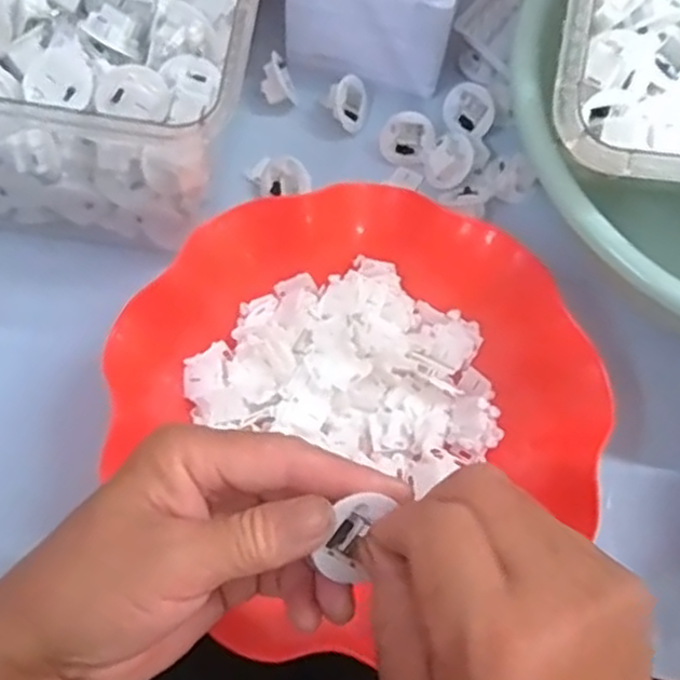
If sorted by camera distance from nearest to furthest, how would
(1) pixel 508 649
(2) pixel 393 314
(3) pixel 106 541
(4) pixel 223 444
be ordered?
(1) pixel 508 649 < (3) pixel 106 541 < (4) pixel 223 444 < (2) pixel 393 314

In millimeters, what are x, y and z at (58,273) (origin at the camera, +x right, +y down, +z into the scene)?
(-158, -37, 437)

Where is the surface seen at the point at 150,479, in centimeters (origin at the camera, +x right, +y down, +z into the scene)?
(-6.1, 4.5, 24.8)

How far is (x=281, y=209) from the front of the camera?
0.39 metres

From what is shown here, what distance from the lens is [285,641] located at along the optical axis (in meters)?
0.31

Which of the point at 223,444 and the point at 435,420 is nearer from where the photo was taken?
the point at 223,444

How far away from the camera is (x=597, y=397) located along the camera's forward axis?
359mm

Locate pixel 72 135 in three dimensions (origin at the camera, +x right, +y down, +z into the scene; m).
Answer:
(-0.125, -0.096, 0.369)

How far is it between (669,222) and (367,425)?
22.7cm

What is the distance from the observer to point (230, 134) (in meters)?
0.49

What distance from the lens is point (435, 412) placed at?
407 millimetres

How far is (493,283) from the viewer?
1.310 feet

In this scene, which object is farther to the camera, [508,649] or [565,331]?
[565,331]

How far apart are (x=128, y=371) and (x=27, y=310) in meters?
0.09

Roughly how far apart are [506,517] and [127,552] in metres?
0.11

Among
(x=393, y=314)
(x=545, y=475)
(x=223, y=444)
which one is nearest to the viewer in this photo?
(x=223, y=444)

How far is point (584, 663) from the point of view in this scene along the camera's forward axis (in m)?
0.20

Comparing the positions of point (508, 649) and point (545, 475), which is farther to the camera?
point (545, 475)

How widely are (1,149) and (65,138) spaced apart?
3.0 centimetres

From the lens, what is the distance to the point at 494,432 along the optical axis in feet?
1.31

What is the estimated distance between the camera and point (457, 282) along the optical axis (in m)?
0.41

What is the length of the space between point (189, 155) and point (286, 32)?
163mm

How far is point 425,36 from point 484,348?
188 millimetres
